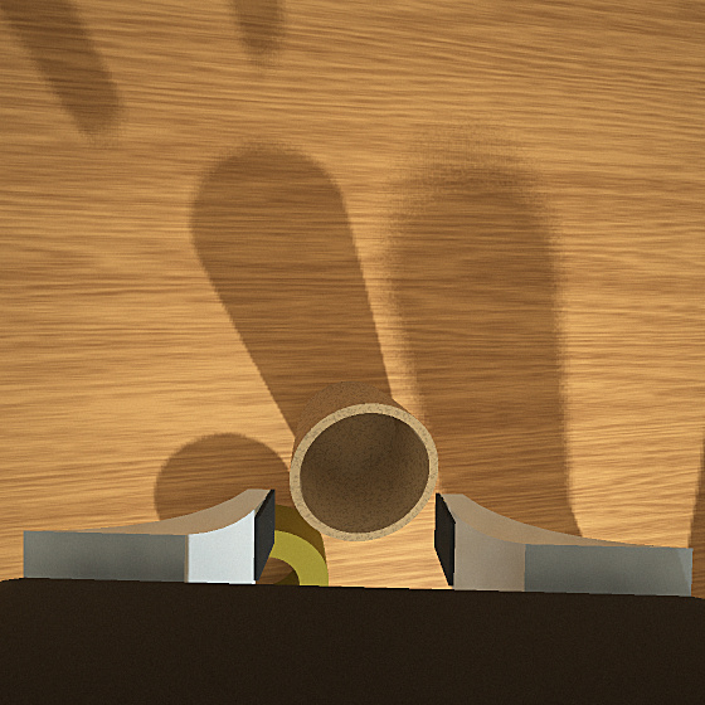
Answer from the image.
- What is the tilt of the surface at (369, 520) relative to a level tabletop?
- around 86°
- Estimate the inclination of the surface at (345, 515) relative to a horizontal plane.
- around 85°
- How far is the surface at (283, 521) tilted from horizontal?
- around 90°
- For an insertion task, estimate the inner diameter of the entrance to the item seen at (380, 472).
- around 5 centimeters
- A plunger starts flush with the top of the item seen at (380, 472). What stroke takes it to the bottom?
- around 4 centimeters
